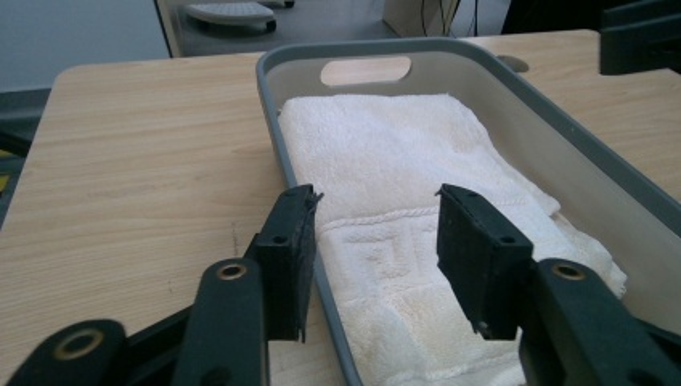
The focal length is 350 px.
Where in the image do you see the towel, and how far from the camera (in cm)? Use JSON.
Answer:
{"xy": [402, 184], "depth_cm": 20.9}

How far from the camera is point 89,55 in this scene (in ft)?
3.73

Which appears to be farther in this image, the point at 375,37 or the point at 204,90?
the point at 375,37

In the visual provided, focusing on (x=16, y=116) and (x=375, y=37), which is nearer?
(x=16, y=116)

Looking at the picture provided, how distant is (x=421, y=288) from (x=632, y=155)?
339 millimetres

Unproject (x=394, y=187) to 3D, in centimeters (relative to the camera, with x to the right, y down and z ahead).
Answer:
(3.3, -0.3, 20.6)

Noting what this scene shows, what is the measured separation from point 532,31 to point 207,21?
150.1cm

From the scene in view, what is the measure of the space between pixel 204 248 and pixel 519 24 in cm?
150.3

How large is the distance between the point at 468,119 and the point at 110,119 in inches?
12.67

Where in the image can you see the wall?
(322, 266)

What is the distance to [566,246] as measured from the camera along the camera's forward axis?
0.655ft

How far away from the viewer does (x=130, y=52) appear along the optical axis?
118.7 centimetres

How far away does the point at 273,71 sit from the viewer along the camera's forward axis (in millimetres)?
262

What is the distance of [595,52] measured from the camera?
53.2 cm

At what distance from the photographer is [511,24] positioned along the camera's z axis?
135.1cm

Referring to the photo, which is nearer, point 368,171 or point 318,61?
point 368,171

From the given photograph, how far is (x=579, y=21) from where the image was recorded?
1170 millimetres

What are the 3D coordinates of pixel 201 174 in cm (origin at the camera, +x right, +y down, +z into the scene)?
(-11.4, -1.5, 28.7)

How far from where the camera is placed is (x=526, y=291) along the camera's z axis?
7.1 centimetres
